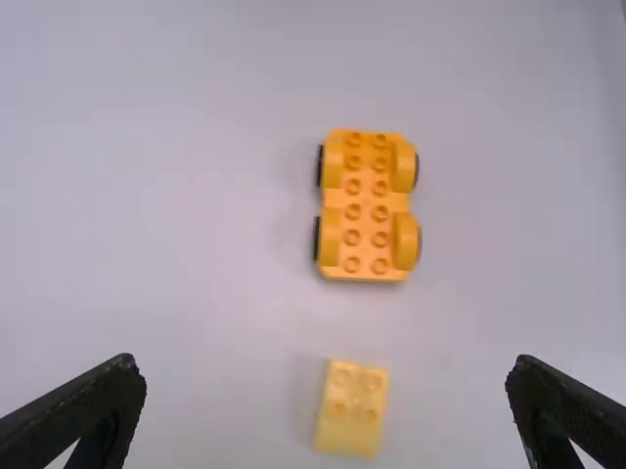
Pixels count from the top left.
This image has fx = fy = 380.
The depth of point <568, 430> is 73 mm.
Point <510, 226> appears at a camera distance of 250 mm.
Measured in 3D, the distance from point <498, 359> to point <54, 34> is 365 mm.
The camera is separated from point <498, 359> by 225 mm.
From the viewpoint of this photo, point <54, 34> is 266 mm away.
